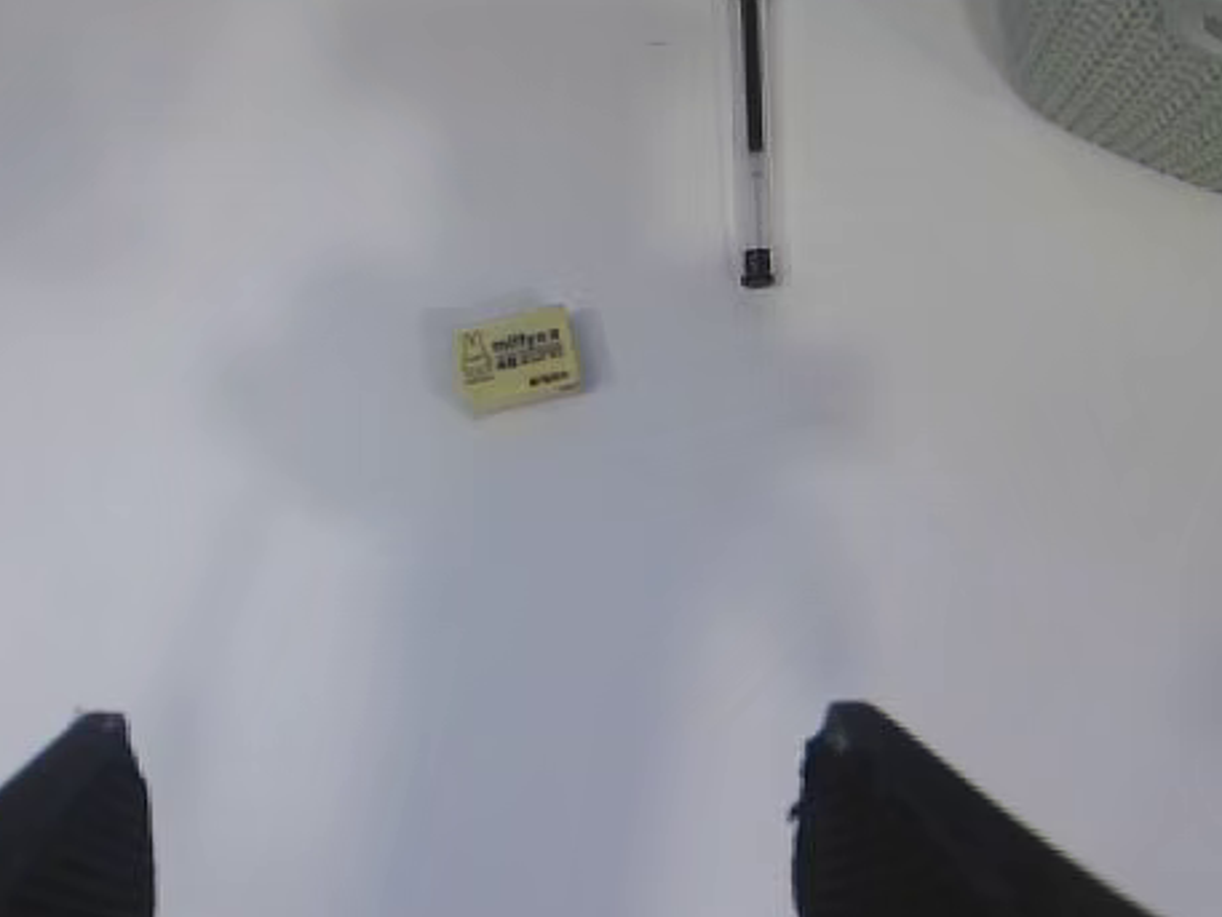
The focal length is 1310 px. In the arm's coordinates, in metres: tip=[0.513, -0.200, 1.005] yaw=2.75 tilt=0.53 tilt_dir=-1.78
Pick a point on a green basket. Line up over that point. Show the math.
Green basket: at (1119, 54)
Going straight down, the gripper lands at: (541, 649)
Offset right in the picture ≈ 0.130 m
Offset up in the picture ≈ 0.131 m
Picture right, in the arm's axes = (cos(yaw), sin(yaw)) = (cos(2.75), sin(2.75)) = (-0.924, 0.382)
Picture up, in the arm's axes = (-sin(yaw), cos(yaw)) = (-0.382, -0.924)
Move = offset right × picture right + offset up × picture up = 0.130 × (-0.924, 0.382) + 0.131 × (-0.382, -0.924) = (-0.170, -0.071) m
Goal = tip + move = (0.513, -0.200) + (-0.170, -0.071) = (0.343, -0.271) m
Distance to move = √((-0.170)² + (-0.071)²) = 0.184 m
Already lined up (within 0.02 m)? 0.184 ≥ 0.02, so no
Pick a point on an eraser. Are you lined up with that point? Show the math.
Eraser: at (517, 359)
Going straight down, the gripper lands at: (541, 649)
Offset right in the picture ≈ -0.005 m
Offset up in the picture ≈ 0.075 m
Picture right, in the arm's axes = (cos(yaw), sin(yaw)) = (cos(2.75), sin(2.75)) = (-0.924, 0.382)
Picture up, in the arm's axes = (-sin(yaw), cos(yaw)) = (-0.382, -0.924)
Move = offset right × picture right + offset up × picture up = -0.005 × (-0.924, 0.382) + 0.075 × (-0.382, -0.924) = (-0.024, -0.071) m
Goal = tip + move = (0.513, -0.200) + (-0.024, -0.071) = (0.489, -0.271) m
Distance to move = √((-0.024)² + (-0.071)²) = 0.075 m
Lined up (within 0.02 m)? 0.075 ≥ 0.02, so no
